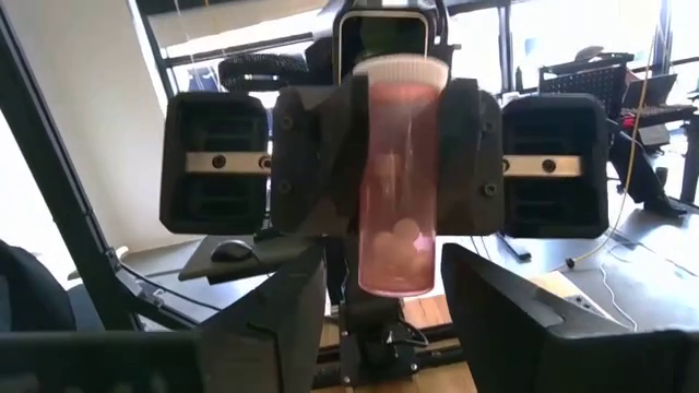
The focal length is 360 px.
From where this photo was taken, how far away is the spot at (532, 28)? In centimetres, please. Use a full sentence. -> In this image, the depth of the spot at (532, 28) is roughly 322.0 cm.
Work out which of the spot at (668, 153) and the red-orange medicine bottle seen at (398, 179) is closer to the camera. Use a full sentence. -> The spot at (668, 153) and the red-orange medicine bottle seen at (398, 179) differ in depth, and the closer of them is the red-orange medicine bottle seen at (398, 179).
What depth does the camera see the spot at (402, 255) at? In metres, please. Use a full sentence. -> The spot at (402, 255) has a depth from the camera of 0.115 m.
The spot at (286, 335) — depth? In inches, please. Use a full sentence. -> The spot at (286, 335) lies at roughly 2.4 in from the camera.
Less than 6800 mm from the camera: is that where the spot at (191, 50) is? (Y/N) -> Y.
